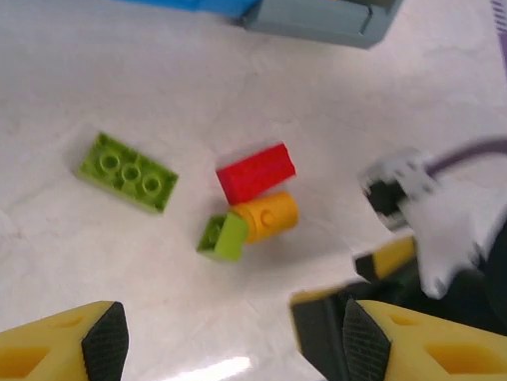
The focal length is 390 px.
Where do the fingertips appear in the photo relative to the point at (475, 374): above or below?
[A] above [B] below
[A]
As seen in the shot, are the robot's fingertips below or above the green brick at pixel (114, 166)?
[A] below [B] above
[A]
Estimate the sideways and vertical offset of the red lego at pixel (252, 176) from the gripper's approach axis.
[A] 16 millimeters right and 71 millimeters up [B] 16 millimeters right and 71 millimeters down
[B]
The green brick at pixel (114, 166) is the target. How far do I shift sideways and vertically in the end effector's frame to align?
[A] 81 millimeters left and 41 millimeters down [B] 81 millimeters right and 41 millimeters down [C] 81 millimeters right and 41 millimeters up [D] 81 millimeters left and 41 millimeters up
[A]
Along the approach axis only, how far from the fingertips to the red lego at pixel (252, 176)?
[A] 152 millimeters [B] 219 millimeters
[B]
